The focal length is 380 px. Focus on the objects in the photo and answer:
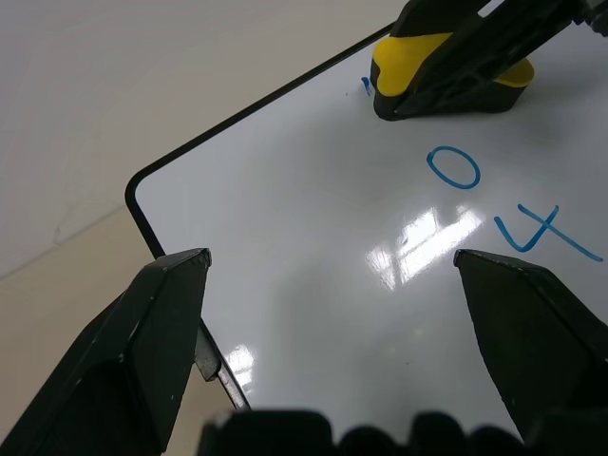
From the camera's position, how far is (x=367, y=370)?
0.145m

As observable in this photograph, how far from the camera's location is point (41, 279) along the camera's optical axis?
0.221m

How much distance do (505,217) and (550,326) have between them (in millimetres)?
106

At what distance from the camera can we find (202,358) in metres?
0.151

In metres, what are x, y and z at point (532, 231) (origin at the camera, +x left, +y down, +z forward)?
(-0.098, 0.000, 0.159)

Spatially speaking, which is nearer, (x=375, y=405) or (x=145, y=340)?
(x=145, y=340)

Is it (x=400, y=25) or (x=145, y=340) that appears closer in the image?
(x=145, y=340)

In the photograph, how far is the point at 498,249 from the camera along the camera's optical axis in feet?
0.518

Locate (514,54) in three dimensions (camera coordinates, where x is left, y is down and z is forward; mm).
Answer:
(-82, -68, 143)

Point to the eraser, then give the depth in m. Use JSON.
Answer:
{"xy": [403, 59], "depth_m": 0.171}

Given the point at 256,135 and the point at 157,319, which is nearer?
the point at 157,319

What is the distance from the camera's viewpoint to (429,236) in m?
0.163

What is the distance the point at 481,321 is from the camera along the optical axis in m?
0.093

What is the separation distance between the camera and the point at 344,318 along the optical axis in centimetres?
15.3

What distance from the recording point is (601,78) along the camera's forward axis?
7.04 inches

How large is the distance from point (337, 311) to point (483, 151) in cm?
10.1

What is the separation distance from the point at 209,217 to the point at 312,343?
0.073m

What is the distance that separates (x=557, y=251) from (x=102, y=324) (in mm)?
168
